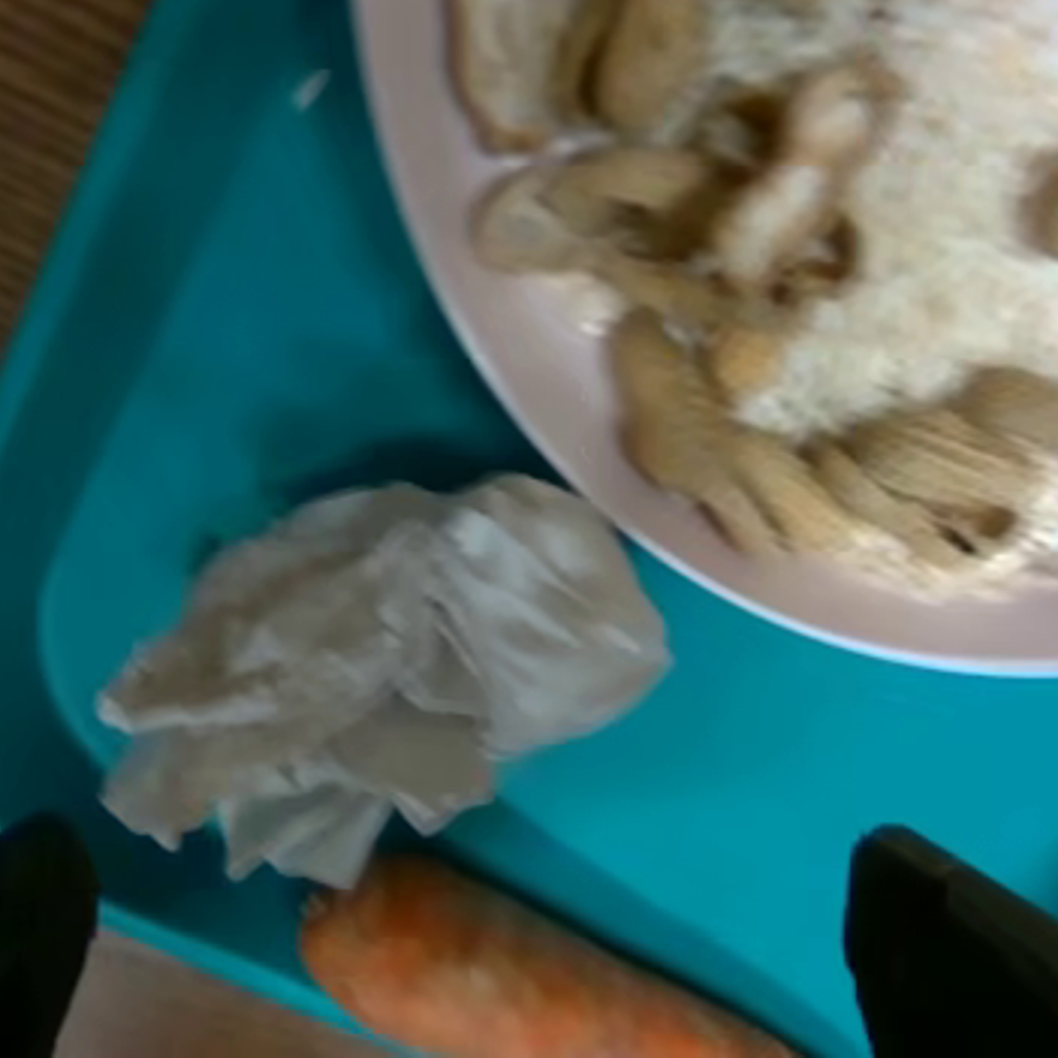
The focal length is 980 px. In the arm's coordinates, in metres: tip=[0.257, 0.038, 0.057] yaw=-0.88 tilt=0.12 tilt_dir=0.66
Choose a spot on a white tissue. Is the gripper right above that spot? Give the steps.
White tissue: pixel (414, 637)
Spot straight below the gripper: (465, 697)
Gap right in the image ≈ -0.007 m
Gap up in the image ≈ 0.009 m
Image right, in the arm's axes = (cos(yaw), sin(yaw)) = (cos(-0.88), sin(-0.88)) = (0.637, -0.771)
Image up, in the arm's axes = (-sin(yaw), cos(yaw)) = (0.771, 0.637)
Move = gap right × image right + gap up × image up = -0.007 × (0.637, -0.771) + 0.009 × (0.771, 0.637) = (0.002, 0.011) m
Goal = tip + move = (0.257, 0.038) + (0.002, 0.011) = (0.259, 0.049) m
Distance to move = √(0.002² + 0.011²) = 0.011 m
Lined up (within 0.02 m)? 0.011 < 0.02, so yes
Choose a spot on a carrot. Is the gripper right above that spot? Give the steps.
Carrot: pixel (447, 966)
Spot straight below the gripper: (465, 697)
Gap right in the image ≈ -0.002 m
Gap up in the image ≈ -0.053 m
Image right, in the arm's axes = (cos(yaw), sin(yaw)) = (cos(-0.88), sin(-0.88)) = (0.637, -0.771)
Image up, in the arm's axes = (-sin(yaw), cos(yaw)) = (0.771, 0.637)
Move = gap right × image right + gap up × image up = -0.002 × (0.637, -0.771) + (-0.053) × (0.771, 0.637) = (-0.042, -0.032) m
Goal = tip + move = (0.257, 0.038) + (-0.042, -0.032) = (0.215, 0.006) m
Distance to move = √((-0.042)² + (-0.032)²) = 0.053 m
Lined up (within 0.02 m)? 0.053 ≥ 0.02, so no
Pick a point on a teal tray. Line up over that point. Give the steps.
Teal tray: pixel (239, 378)
Spot straight below the gripper: (465, 697)
Gap right in the image ≈ -0.034 m
Gap up in the image ≈ 0.034 m
Image right, in the arm's axes = (cos(yaw), sin(yaw)) = (cos(-0.88), sin(-0.88)) = (0.637, -0.771)
Image up, in the arm's axes = (-sin(yaw), cos(yaw)) = (0.771, 0.637)
Move = gap right × image right + gap up × image up = -0.034 × (0.637, -0.771) + 0.034 × (0.771, 0.637) = (0.005, 0.048) m
Goal = tip + move = (0.257, 0.038) + (0.005, 0.048) = (0.262, 0.086) m
Distance to move = √(0.005² + 0.048²) = 0.048 m
Already lined up (within 0.02 m)? 0.048 ≥ 0.02, so no
